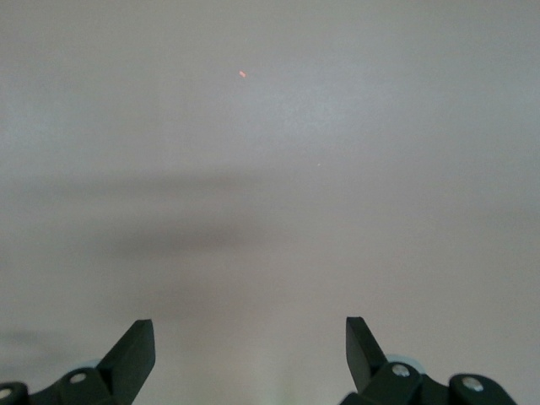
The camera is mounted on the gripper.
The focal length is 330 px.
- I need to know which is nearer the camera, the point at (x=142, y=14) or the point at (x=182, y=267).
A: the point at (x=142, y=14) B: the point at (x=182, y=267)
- A
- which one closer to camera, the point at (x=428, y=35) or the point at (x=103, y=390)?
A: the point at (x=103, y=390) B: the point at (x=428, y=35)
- A
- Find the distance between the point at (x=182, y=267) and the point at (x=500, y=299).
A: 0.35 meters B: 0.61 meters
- B
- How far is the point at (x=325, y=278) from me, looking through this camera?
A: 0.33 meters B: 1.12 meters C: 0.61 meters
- C
